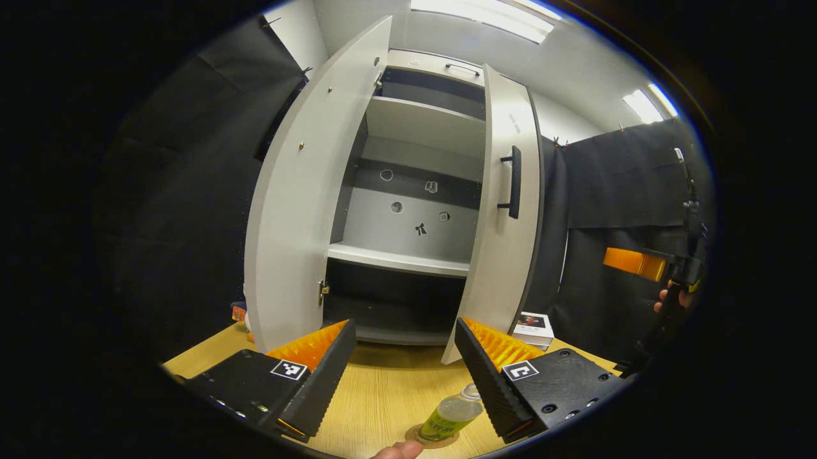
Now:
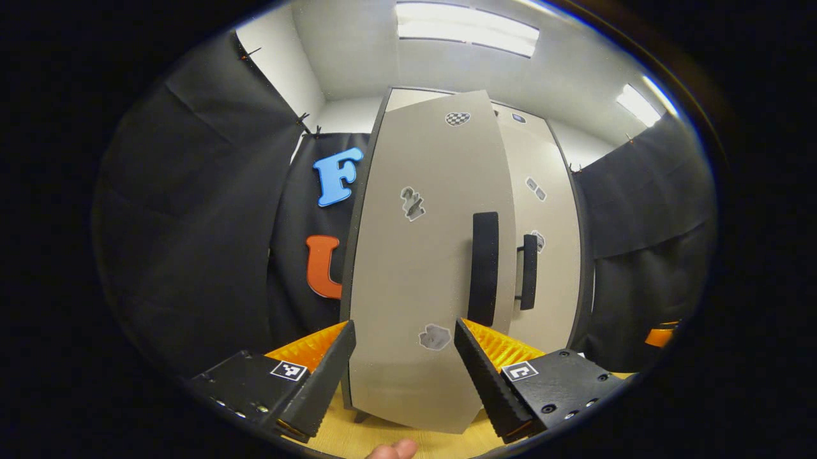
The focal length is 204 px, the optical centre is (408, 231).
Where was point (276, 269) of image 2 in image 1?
hidden
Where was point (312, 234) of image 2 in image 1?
hidden
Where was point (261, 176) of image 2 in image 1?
[261, 118]
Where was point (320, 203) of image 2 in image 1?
hidden
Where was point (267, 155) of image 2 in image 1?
[269, 100]
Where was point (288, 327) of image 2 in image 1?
hidden
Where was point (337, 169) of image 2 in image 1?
hidden
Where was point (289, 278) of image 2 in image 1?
hidden
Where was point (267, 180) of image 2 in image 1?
[266, 121]
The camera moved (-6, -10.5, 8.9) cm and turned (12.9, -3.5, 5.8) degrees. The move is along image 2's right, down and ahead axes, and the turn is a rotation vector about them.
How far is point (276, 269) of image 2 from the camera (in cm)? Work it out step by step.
Match in image 1: hidden, so can't triangulate
Depth ≈ 78.6 cm
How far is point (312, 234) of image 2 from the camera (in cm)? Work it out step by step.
Match in image 1: hidden, so can't triangulate
Depth ≈ 87.4 cm
